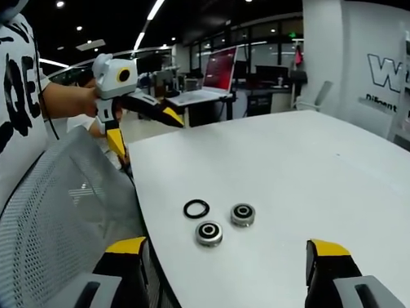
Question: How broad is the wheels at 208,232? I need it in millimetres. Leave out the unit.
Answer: 38

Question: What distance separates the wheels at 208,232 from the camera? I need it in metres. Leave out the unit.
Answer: 0.233

